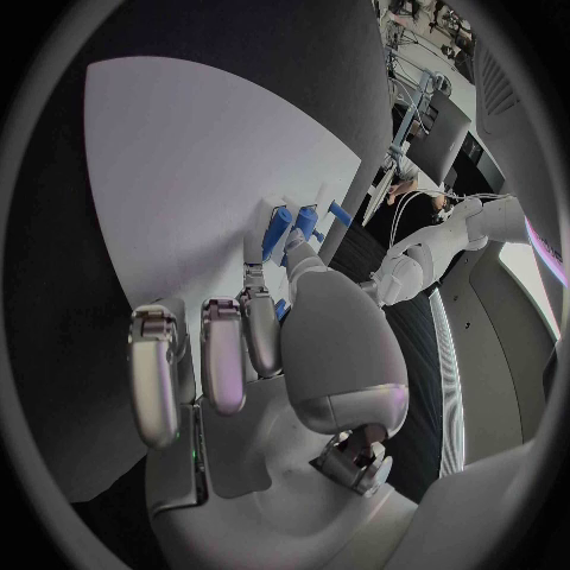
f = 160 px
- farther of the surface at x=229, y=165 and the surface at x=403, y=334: The surface at x=403, y=334.
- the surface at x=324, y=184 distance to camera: 8 inches.
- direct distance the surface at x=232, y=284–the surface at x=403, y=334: 73 inches.
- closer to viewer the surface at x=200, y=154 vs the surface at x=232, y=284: The surface at x=200, y=154.
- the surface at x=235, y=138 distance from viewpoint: 3 inches.
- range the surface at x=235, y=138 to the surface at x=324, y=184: 6 inches.
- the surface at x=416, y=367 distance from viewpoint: 46 inches.
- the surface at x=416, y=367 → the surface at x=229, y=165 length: 75 inches.
